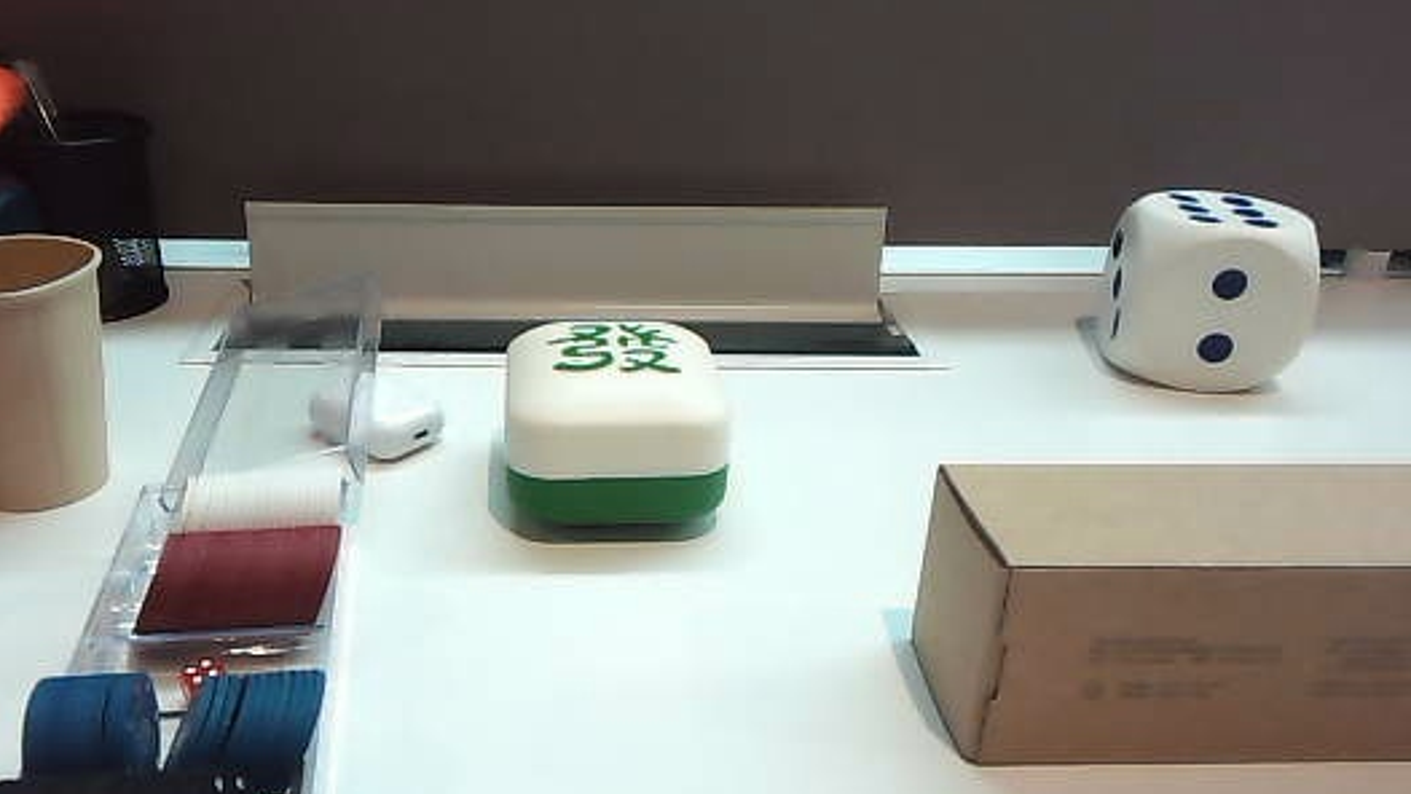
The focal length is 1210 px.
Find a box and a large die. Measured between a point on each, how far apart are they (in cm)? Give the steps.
Box: pixel (1181, 612), depth ≈ 33.8 cm
Large die: pixel (1211, 285), depth ≈ 58.3 cm
Gap across the image ≈ 18.6 cm
Depth gap = 58.3 − 33.8 = 24.5 cm
Straight-line distance = √(gap across the image² + depth gap²) = √(18.6² + 24.5²) = 30.8 cm
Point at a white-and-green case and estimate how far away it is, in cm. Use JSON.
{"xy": [618, 427], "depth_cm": 44.7}
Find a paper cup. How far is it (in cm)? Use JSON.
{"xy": [1, 371], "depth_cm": 45.3}
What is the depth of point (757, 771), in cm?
35.5
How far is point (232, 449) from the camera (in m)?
0.540
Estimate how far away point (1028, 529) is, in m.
0.350
